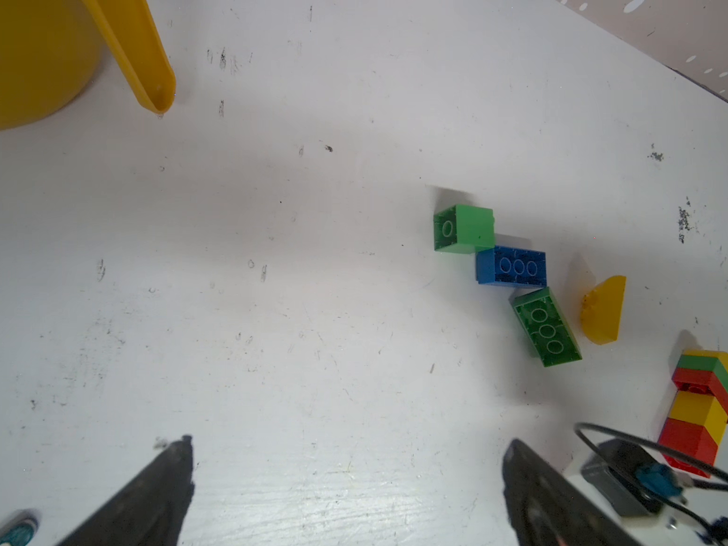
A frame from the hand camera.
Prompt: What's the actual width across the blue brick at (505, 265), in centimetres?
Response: 3.3 cm

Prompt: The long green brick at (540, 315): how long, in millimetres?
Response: 70 mm

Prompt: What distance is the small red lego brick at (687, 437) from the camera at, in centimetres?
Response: 34.5 cm

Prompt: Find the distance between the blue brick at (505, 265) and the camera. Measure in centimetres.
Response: 28.7 cm

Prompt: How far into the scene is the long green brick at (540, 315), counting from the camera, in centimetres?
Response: 29.4 cm

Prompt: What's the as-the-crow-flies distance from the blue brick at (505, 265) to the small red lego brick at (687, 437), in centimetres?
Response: 29.3 cm

